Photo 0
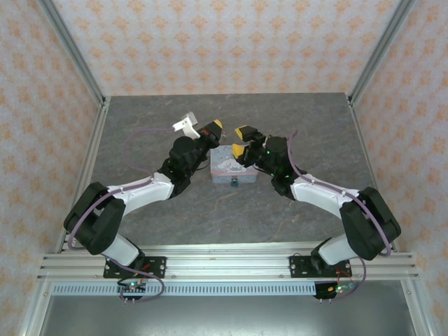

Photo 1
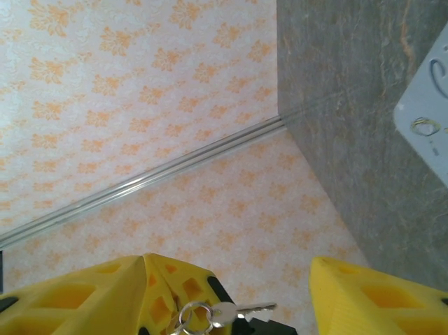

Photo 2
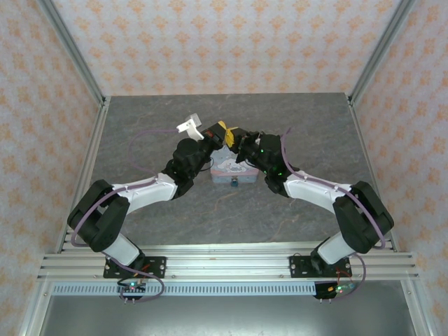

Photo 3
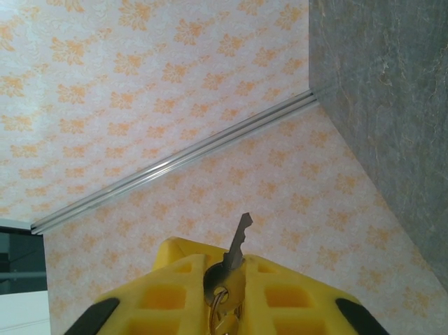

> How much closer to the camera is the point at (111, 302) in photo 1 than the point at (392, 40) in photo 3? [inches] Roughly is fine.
10
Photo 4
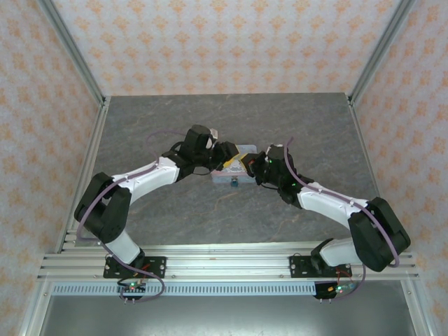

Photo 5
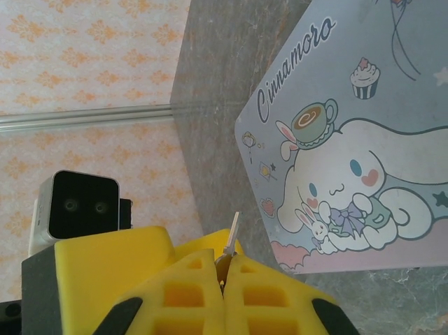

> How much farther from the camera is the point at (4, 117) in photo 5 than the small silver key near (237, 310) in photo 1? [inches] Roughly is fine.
21
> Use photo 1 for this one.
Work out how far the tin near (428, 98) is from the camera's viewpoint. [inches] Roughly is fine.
6
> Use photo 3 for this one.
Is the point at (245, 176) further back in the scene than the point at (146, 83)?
Yes.
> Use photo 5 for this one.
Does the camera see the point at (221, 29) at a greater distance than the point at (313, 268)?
Yes.
